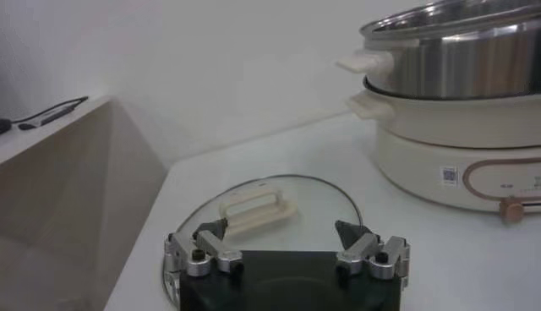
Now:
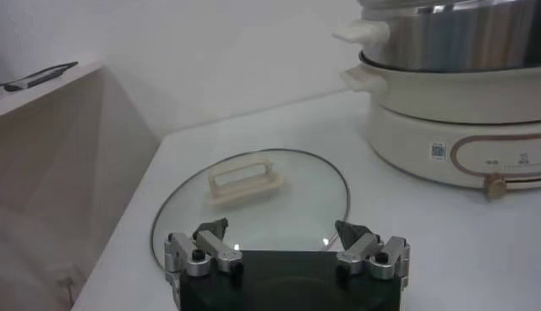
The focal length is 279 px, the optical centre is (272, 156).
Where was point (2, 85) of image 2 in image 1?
[16, 123]
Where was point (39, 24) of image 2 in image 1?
[52, 62]
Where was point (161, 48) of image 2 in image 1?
[167, 80]
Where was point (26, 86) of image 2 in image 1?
[39, 124]
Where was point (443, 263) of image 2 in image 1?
[465, 294]
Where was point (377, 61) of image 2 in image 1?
[382, 88]
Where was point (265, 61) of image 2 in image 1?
[270, 87]
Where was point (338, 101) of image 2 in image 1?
[343, 124]
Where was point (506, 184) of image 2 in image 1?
[524, 208]
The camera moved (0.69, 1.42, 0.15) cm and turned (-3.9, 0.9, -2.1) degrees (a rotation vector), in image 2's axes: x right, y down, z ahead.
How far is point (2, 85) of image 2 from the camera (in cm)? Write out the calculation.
In image 1: (16, 123)
Lens distortion: small
Without the rotation = (16, 123) rotated by (3.9, -0.9, 2.1) degrees = (6, 93)
Parallax in y = 93 - 85 = 8 px, too small to triangulate
Depth by eye ≈ 48.1 cm
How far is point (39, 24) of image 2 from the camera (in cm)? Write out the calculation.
In image 1: (52, 62)
Lens distortion: small
Without the rotation = (52, 62) rotated by (3.9, -0.9, 2.1) degrees = (43, 30)
Parallax in y = 30 - 24 = 6 px, too small to triangulate
Depth by eye ≈ 56.9 cm
